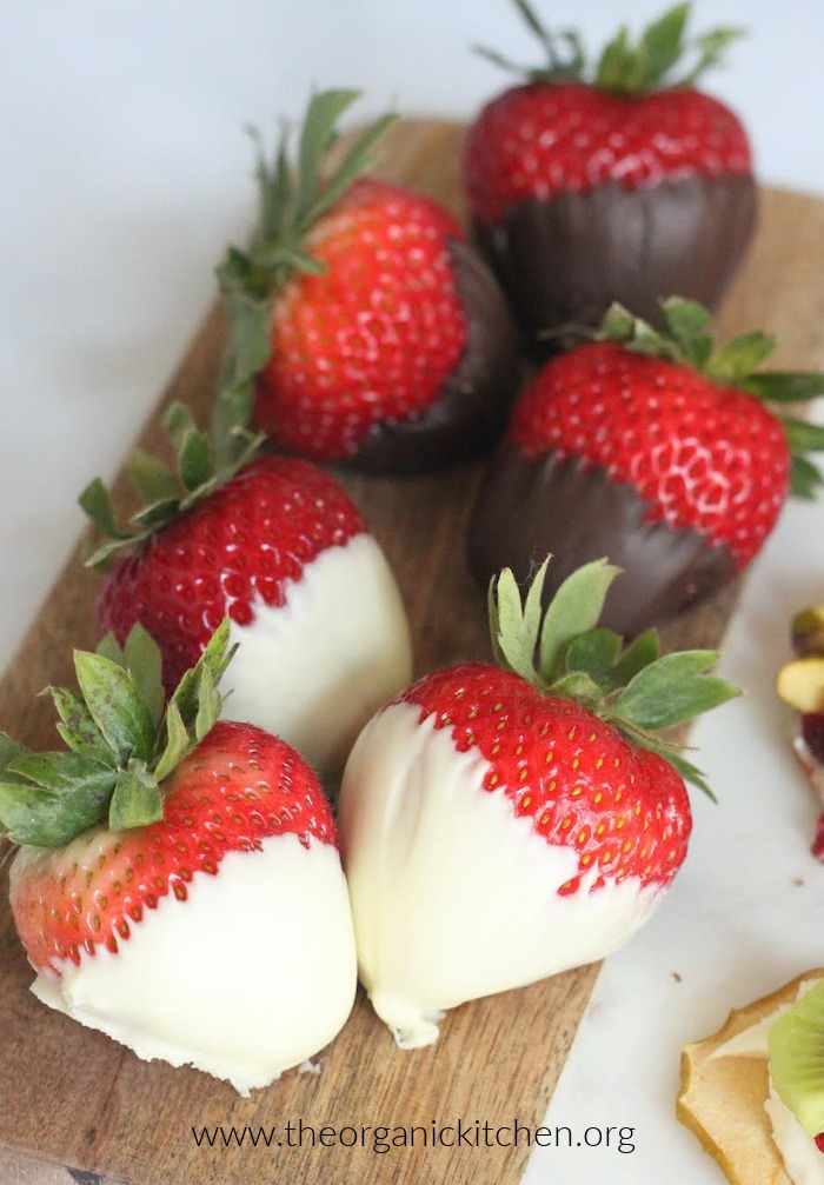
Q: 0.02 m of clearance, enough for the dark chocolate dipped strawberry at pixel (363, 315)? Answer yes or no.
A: no
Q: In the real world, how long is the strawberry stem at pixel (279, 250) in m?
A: 0.053 m
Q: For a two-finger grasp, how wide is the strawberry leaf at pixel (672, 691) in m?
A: 0.008 m
